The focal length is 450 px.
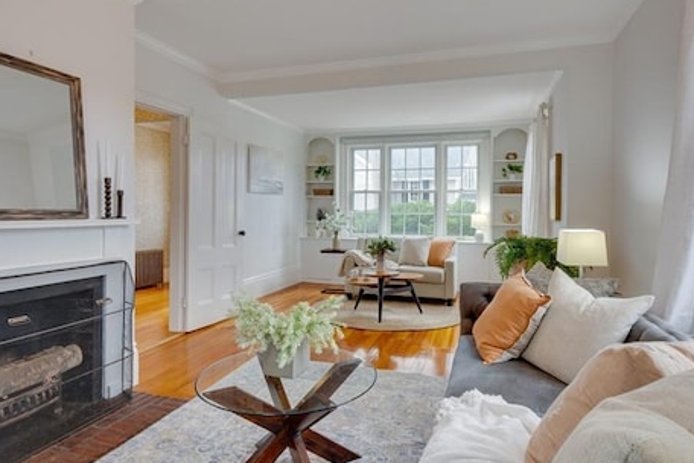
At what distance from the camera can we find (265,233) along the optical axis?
6242 mm

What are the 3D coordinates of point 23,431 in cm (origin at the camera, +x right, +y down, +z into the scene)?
(-159, 97, 233)

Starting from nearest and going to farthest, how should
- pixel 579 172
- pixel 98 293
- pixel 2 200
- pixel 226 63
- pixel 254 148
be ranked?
1. pixel 2 200
2. pixel 98 293
3. pixel 579 172
4. pixel 226 63
5. pixel 254 148

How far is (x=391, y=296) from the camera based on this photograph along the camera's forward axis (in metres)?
6.05

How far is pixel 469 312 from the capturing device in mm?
2802

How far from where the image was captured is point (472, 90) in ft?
15.6

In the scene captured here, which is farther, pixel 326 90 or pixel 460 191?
pixel 460 191

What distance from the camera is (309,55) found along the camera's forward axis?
13.2ft

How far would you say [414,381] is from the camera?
315cm

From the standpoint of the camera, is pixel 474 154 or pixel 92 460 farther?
pixel 474 154

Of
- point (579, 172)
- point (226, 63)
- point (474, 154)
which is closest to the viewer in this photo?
point (579, 172)

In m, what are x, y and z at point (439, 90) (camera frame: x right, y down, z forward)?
(1.01, -1.55, 4.79)

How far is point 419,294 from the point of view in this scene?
18.9 feet

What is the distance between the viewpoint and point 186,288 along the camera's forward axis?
170 inches

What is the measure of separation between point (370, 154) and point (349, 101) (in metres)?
2.13

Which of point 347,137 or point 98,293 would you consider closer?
point 98,293

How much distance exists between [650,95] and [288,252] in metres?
5.32

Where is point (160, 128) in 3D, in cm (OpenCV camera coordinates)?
(-297, -166, 711)

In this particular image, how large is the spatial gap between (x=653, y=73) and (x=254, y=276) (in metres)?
4.87

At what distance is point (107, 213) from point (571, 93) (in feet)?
11.4

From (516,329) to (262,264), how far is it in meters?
4.42

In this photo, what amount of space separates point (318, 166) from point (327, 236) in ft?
3.95

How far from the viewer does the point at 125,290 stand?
2877mm
